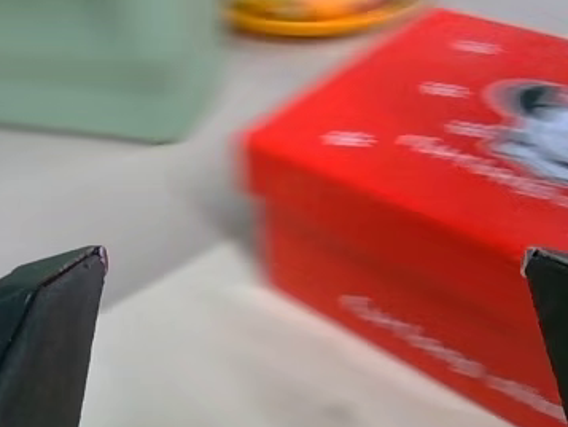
Prompt: I need the actual distance from the surface at [366, 282] to the surface at [551, 168], not the on-screen one. Report lengths in cm.
Response: 7.6 centimeters.

Prompt: Estimate the camera's range to the surface at [0, 372]. Report lengths in cm.
Response: 6.3 centimeters.

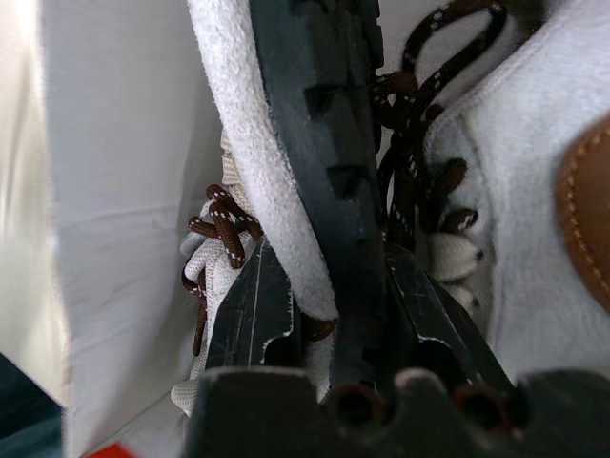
Prompt: I need the actual distance from the surface at [399, 343] to the surface at [416, 281], not the on-screen one. Report lengths in cm.
Response: 1.3 centimeters.

Prompt: Estimate the camera's range to the surface at [416, 281]. Report lengths in cm.
Response: 7.4 centimeters.

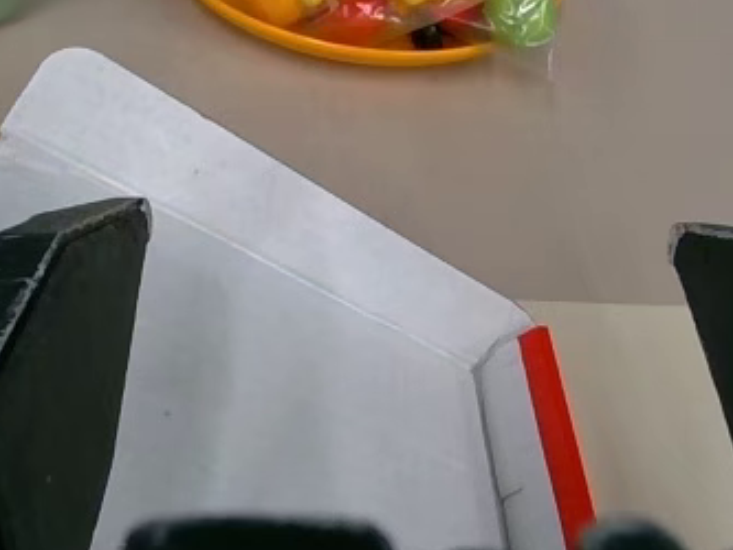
Prompt: I need the actual distance from the surface at [95, 447] to the surface at [542, 421], not the on-screen one. Report lengths in cm.
Response: 15.9 centimeters.

Prompt: Estimate the camera's range to the surface at [522, 229]. Report lengths in cm.
Response: 30.0 centimeters.

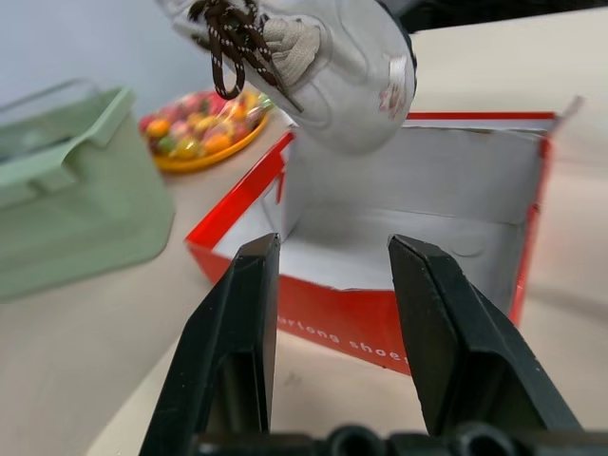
Prompt: I need the actual distance from the surface at [218, 225] to the surface at [318, 235], not the on-screen one. Report lengths in cm.
Response: 9.1 centimeters.

Prompt: Estimate the camera's range to the surface at [420, 226]. Report lengths in cm.
Response: 29.4 centimeters.

